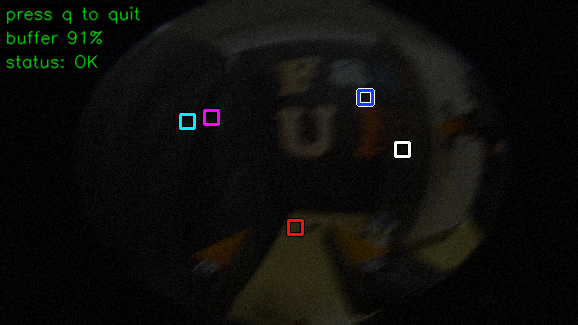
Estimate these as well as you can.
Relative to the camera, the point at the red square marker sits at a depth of 26.4 in.
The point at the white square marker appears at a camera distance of 14.7 in.
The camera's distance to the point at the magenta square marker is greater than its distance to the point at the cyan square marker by 4.8 in.
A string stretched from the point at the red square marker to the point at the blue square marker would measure 34.7 in.
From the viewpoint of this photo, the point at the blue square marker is 25.2 in away.
